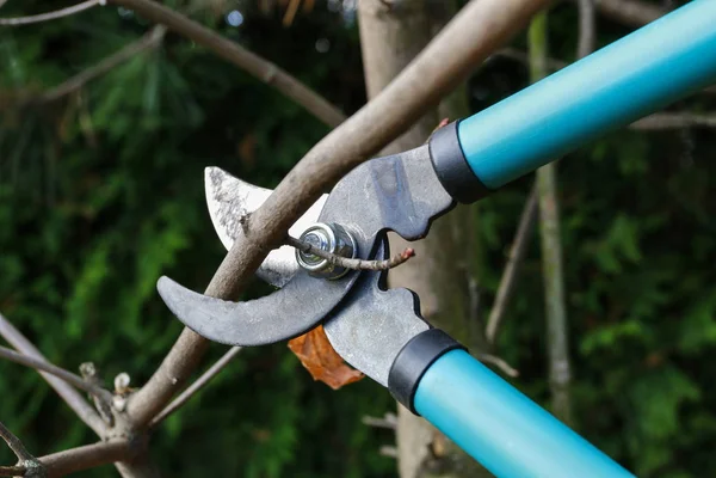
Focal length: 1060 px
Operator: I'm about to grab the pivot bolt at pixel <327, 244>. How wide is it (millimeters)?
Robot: About 24 mm.
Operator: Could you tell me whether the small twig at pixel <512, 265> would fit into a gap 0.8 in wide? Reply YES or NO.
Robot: YES.
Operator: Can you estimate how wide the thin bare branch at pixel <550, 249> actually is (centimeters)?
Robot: About 1.3 cm.
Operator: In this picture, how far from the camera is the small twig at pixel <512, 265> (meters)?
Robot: About 0.728 m.
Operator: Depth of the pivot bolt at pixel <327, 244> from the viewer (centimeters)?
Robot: About 44.6 cm.
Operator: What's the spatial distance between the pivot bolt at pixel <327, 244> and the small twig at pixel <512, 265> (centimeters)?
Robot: About 30.7 cm.
